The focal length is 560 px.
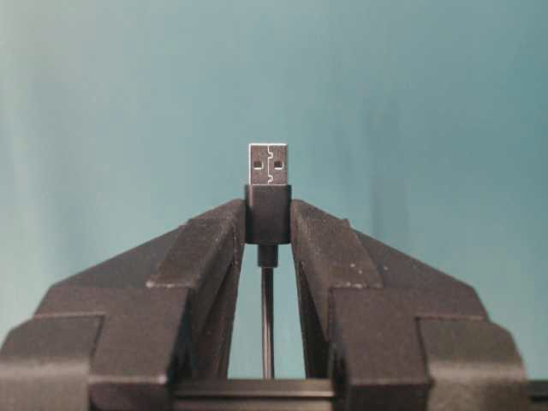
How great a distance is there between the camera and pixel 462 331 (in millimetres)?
72

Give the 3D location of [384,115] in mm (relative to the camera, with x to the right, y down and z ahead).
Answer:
(44, -38, 216)

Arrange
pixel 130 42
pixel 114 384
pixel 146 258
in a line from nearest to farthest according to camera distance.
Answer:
1. pixel 114 384
2. pixel 146 258
3. pixel 130 42

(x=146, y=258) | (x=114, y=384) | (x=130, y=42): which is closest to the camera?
(x=114, y=384)

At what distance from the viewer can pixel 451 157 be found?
0.217 meters

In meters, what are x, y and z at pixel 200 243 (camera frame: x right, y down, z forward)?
(-0.013, 0.006, 0.106)

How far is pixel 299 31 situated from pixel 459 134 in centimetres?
7.4

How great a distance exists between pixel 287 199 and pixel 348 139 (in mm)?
64

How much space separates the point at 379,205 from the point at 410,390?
6.26 inches

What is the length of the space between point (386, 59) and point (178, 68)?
8.0 centimetres

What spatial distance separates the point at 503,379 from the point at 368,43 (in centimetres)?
17.2

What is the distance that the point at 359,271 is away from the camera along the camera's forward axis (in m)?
0.091

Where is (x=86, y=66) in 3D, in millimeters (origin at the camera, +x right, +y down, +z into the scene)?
(-70, -56, 212)

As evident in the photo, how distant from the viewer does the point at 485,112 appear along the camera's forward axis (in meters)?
0.216

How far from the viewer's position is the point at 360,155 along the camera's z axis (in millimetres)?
218

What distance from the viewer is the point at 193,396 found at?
0.070 meters

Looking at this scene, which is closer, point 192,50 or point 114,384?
point 114,384

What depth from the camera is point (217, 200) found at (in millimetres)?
217

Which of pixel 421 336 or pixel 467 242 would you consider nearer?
pixel 421 336

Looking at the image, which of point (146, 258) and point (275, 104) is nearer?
point (146, 258)

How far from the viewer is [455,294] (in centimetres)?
8.2

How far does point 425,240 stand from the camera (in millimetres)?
219

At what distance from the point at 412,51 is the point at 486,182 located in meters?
0.059
